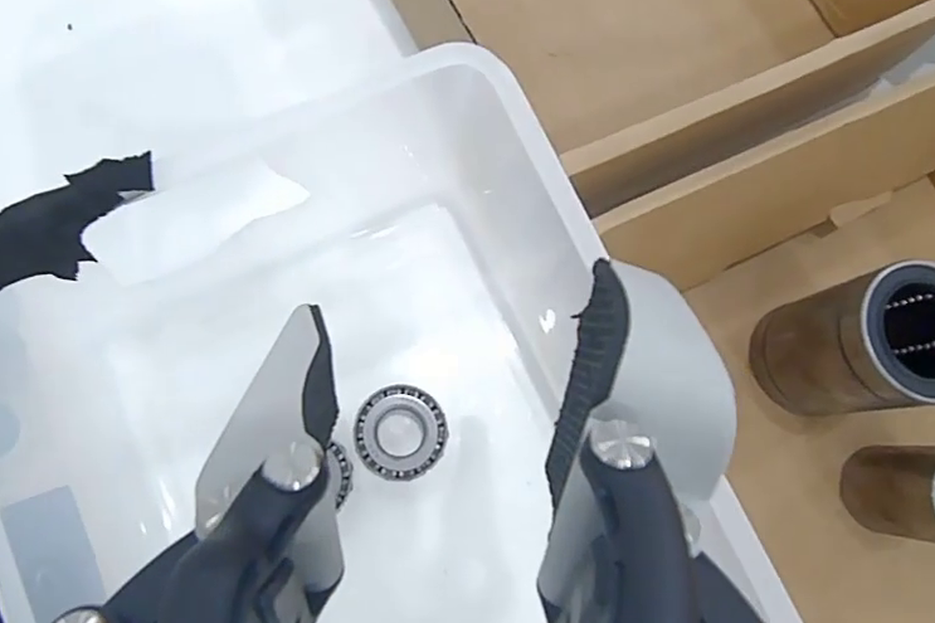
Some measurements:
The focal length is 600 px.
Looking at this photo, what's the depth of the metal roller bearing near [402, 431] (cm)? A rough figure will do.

25 cm

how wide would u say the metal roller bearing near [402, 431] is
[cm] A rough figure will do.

4 cm

